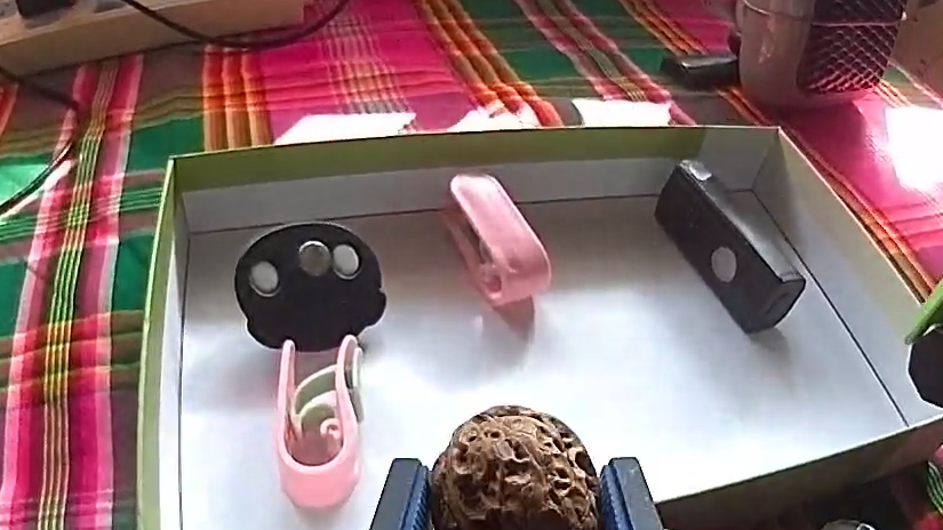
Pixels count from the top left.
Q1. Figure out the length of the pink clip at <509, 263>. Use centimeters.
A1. roughly 4.8 cm

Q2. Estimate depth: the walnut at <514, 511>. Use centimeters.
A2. roughly 10.6 cm

